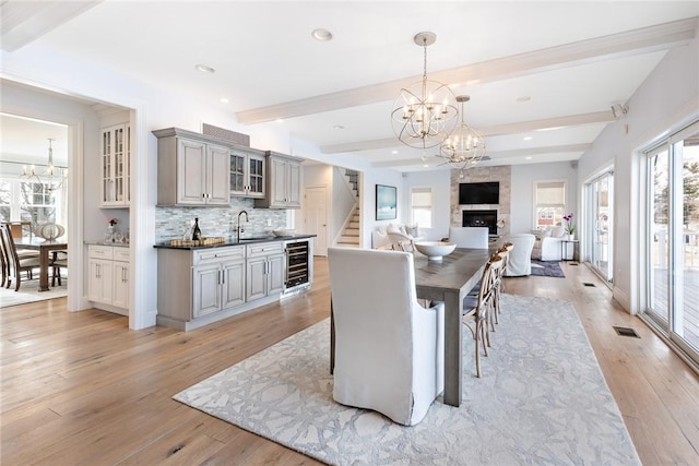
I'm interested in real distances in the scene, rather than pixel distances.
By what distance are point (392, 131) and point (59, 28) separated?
468cm

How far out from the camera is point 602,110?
4.98 metres

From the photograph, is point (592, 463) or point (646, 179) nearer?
point (592, 463)

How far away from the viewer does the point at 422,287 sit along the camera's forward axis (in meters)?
2.29

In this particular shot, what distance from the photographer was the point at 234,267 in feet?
13.9

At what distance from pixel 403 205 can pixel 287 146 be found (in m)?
6.64

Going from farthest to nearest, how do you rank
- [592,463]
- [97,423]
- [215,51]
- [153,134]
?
[153,134] → [215,51] → [97,423] → [592,463]

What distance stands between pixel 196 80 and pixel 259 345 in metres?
2.89

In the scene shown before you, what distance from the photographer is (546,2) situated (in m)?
2.45

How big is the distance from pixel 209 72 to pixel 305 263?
2998mm

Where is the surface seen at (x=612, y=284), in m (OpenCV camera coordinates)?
(4.15, 0.81, 5.61)

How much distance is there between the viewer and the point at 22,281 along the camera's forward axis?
631 cm

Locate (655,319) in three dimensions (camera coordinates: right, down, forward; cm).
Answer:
(334, 94, 387)

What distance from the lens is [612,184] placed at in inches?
231

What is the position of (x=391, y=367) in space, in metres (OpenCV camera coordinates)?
(0.24, 0.78, 2.07)

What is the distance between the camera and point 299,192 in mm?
5816

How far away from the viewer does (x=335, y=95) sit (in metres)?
4.24

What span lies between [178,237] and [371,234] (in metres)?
6.35

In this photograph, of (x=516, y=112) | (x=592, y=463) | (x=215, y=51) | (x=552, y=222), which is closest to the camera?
(x=592, y=463)

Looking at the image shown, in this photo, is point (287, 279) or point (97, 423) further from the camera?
point (287, 279)

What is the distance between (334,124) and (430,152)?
11.9ft

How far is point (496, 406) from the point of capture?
2.23 m

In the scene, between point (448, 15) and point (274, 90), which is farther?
point (274, 90)
